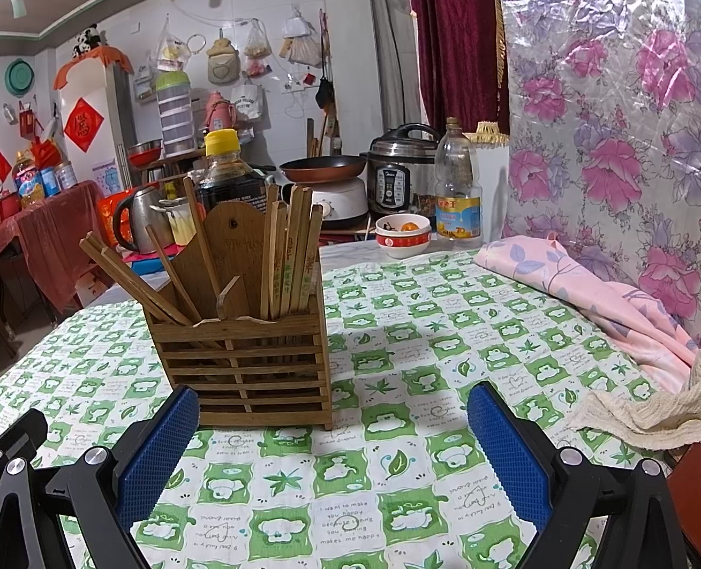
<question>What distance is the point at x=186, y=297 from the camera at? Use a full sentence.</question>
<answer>The estimated depth of the point at x=186, y=297 from the camera is 10.8 inches.</answer>
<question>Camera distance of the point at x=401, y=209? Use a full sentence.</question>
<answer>The depth of the point at x=401, y=209 is 34.7 inches.</answer>
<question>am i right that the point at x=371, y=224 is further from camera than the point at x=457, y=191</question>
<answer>Yes.</answer>
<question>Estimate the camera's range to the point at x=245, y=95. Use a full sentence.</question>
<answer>The camera sees the point at x=245, y=95 at a depth of 76.4 inches.</answer>
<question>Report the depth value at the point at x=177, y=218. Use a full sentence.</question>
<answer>Measured from the camera, the point at x=177, y=218 is 36.1 inches away.</answer>
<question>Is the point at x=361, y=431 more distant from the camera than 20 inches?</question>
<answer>No.</answer>
